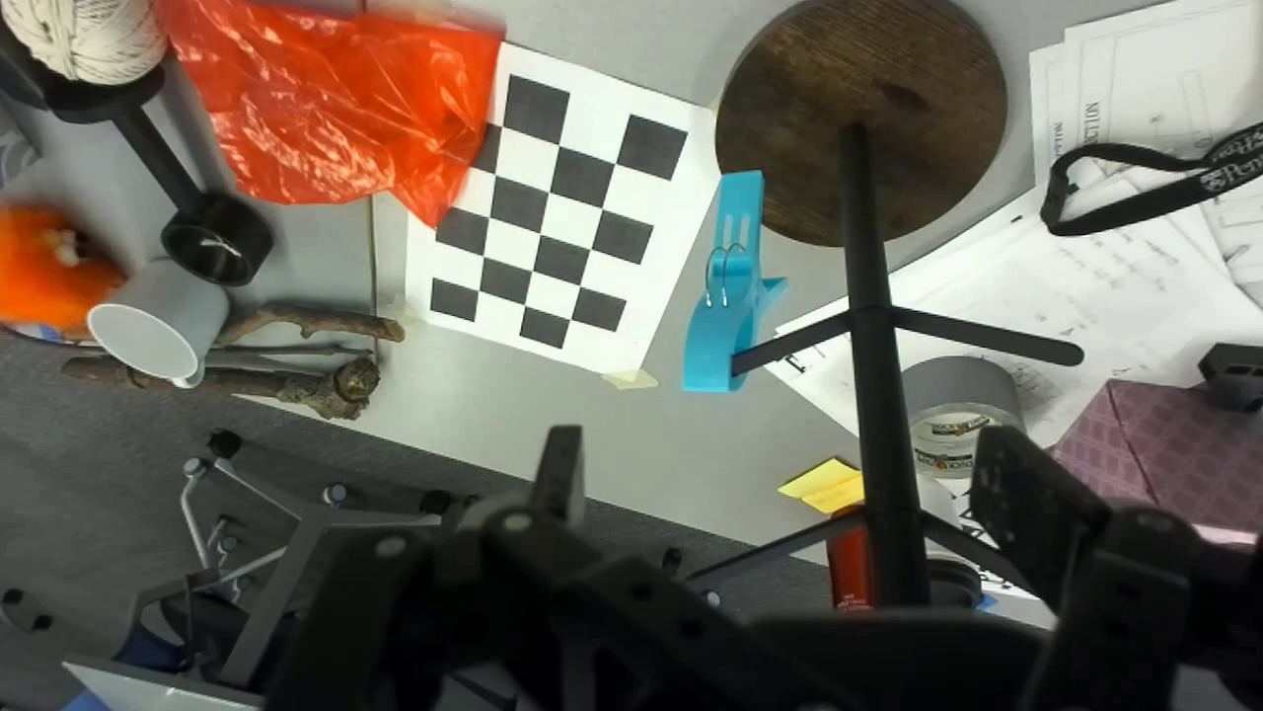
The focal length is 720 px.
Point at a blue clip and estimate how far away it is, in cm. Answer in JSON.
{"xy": [734, 302], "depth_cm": 34.7}
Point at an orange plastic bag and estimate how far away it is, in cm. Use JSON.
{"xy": [343, 100], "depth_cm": 47.2}
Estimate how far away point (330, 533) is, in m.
2.305
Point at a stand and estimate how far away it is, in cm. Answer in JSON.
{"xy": [874, 317], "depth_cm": 32.2}
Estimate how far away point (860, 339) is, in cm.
31.8
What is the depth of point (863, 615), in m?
0.097
